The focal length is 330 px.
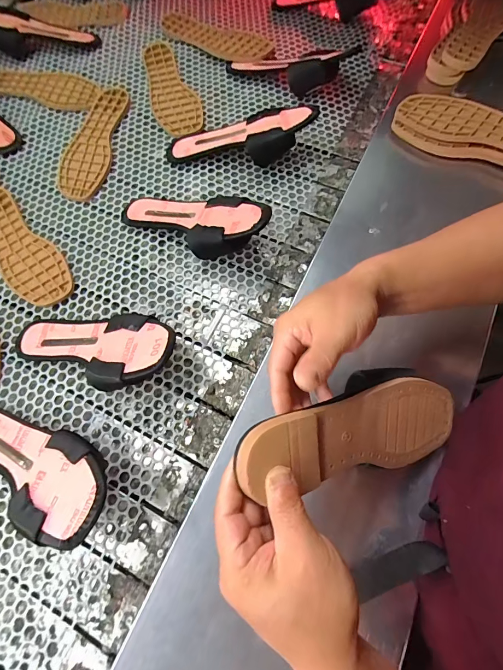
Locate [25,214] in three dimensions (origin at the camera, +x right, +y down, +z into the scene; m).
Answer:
(-0.374, -0.200, 0.552)

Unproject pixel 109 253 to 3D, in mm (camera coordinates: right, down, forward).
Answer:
(-221, -126, 517)

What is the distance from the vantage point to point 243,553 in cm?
21.1

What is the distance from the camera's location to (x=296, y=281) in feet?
1.586

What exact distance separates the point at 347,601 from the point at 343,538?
15.9 centimetres

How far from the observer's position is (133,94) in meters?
0.644

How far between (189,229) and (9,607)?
1.602 feet

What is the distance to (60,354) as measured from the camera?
1.418 feet

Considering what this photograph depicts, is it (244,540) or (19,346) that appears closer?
(244,540)

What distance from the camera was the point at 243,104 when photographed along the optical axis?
2.041 ft

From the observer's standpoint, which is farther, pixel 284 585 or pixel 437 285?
pixel 437 285

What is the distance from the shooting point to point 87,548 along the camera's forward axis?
37.7cm

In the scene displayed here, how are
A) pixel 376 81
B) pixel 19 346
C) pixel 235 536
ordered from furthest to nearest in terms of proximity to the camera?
pixel 376 81 → pixel 19 346 → pixel 235 536

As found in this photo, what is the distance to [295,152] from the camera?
1.868 feet

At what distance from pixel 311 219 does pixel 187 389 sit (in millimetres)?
319

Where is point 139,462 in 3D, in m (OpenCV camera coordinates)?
(-0.136, 0.154, 0.404)

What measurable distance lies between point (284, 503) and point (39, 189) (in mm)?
629

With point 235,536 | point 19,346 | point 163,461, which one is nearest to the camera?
point 235,536

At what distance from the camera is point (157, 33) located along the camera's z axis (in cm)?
70.0

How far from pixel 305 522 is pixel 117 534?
268 millimetres

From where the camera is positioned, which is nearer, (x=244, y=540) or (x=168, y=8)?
(x=244, y=540)

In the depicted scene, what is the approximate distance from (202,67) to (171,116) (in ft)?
0.497

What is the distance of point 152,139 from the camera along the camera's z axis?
0.601 meters
